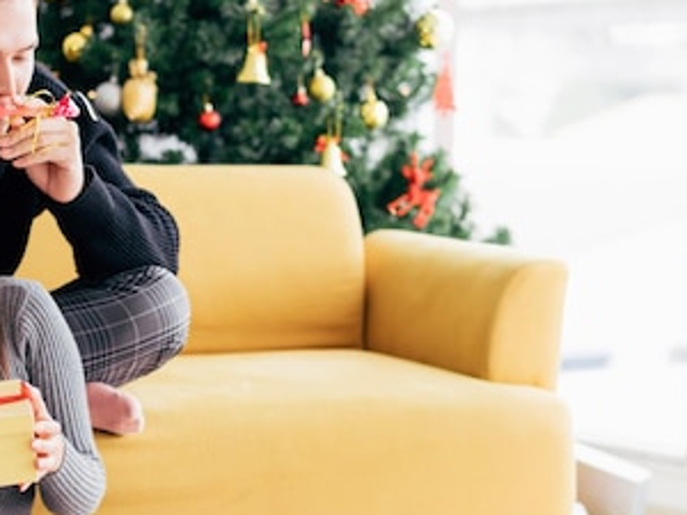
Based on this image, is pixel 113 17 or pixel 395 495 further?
pixel 113 17

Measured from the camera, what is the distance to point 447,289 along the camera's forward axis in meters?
2.94

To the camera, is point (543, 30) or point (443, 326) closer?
point (443, 326)

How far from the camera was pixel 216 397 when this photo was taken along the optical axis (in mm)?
2533

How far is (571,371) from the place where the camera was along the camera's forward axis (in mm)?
4223

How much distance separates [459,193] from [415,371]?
112 cm

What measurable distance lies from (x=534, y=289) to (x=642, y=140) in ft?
4.37

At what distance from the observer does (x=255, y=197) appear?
3174 mm

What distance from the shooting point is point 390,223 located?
148 inches

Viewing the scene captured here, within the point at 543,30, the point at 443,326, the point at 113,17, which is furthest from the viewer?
the point at 543,30

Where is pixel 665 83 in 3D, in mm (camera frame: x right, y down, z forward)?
(739, -401, 3953)

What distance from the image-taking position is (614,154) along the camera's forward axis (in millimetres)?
4086

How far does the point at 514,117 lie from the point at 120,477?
2164mm

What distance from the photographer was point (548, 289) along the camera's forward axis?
110 inches

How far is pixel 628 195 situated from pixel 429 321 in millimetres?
1258

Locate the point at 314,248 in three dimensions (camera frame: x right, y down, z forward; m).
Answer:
(-0.05, -0.02, 3.17)

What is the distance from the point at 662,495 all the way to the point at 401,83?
42.8 inches

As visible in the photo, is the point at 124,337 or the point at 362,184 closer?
the point at 124,337

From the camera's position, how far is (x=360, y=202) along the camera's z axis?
3.77 m

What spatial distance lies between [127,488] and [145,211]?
0.43 m

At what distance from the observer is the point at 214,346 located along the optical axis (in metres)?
3.07

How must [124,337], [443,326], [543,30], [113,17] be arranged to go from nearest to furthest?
1. [124,337]
2. [443,326]
3. [113,17]
4. [543,30]

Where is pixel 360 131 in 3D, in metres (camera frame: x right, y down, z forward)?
(0.04, -0.28, 3.75)
